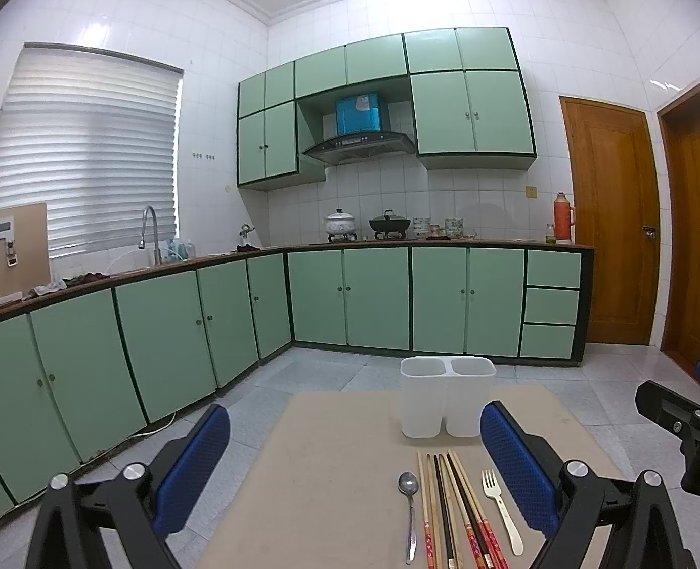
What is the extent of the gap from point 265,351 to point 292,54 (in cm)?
291.7

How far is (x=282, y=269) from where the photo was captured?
90.41 inches

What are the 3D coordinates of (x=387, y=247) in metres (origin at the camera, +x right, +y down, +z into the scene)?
(0.238, -0.239, 1.987)

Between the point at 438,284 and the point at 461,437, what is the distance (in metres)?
1.51

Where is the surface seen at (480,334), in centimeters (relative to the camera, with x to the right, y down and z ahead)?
(82.6, 30.2, 182.9)

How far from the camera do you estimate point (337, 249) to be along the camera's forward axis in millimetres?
2129

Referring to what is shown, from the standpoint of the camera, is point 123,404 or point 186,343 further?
point 186,343

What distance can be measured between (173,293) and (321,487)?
4.358 feet

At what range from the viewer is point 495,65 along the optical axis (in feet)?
5.04

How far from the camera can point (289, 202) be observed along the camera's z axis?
2837 mm

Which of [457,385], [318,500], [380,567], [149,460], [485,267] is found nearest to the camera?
[380,567]

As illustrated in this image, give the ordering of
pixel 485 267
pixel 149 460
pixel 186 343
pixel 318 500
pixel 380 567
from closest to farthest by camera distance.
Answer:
1. pixel 380 567
2. pixel 318 500
3. pixel 149 460
4. pixel 186 343
5. pixel 485 267

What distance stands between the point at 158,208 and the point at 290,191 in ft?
4.28

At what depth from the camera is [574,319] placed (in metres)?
1.56

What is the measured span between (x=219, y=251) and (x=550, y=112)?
2894 mm

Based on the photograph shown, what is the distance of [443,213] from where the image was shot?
7.579 ft

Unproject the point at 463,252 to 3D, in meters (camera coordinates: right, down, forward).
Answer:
(0.687, -0.203, 1.797)

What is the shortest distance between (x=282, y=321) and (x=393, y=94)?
6.523 feet

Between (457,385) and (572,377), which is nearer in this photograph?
(457,385)

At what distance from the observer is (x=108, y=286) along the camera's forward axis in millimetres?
1049

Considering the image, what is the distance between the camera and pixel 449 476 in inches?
14.28

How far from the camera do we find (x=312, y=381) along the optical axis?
1.80 m

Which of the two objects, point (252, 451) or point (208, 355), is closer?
point (252, 451)
